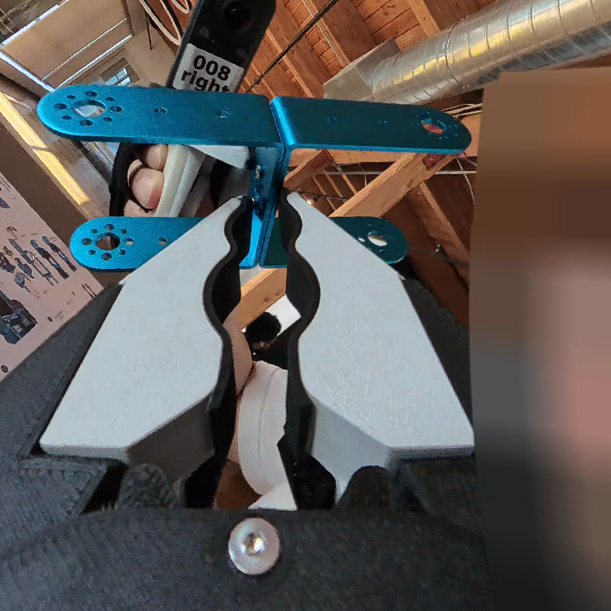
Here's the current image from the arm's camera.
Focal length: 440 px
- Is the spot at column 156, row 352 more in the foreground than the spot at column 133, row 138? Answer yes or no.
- Yes.
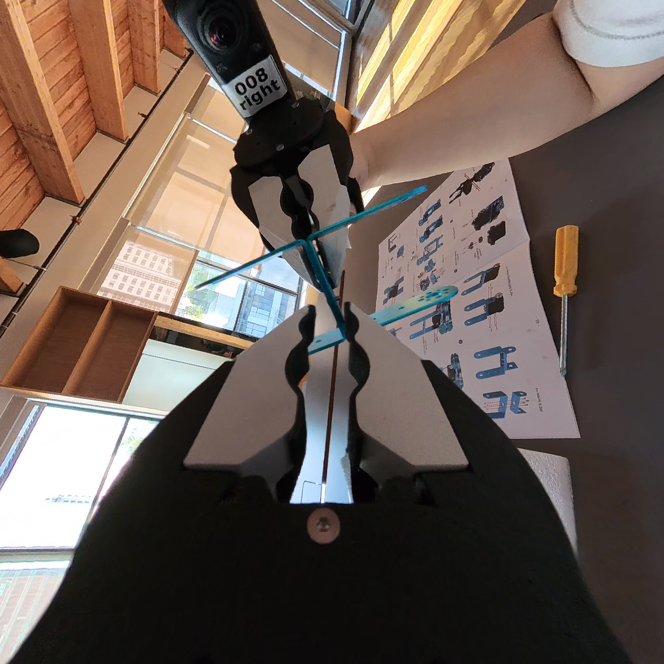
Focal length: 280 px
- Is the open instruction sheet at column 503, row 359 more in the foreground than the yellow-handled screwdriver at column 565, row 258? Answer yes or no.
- No.
